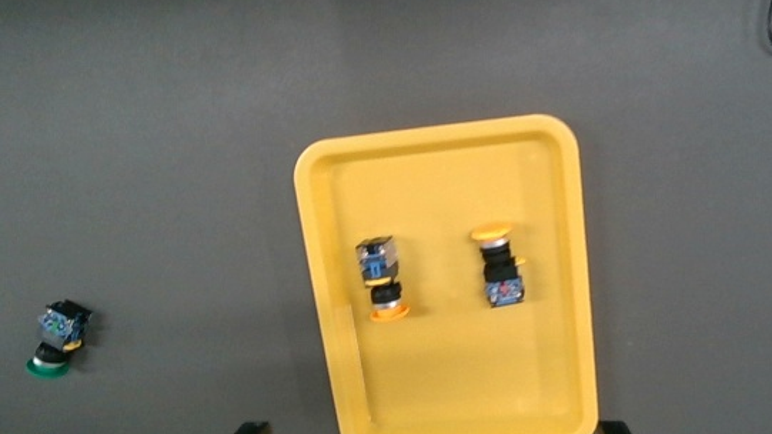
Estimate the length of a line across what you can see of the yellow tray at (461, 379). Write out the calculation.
True size: about 26.4 cm
Edges: (317, 307), (586, 277)
Size in pixels = sqrt((586 - 317)^2 + (307 - 277)^2) = 271 px
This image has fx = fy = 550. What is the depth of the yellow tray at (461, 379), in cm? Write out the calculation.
Depth = focal length * true size / size in pixels = 550 * 26.4 / 271 = 53.6 cm
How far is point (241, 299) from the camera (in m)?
0.587
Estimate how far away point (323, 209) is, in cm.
54.0
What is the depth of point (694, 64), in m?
0.500
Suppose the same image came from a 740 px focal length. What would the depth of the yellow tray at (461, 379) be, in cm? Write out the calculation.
Depth = focal length * true size / size in pixels = 740 * 26.4 / 271 = 72.1 cm
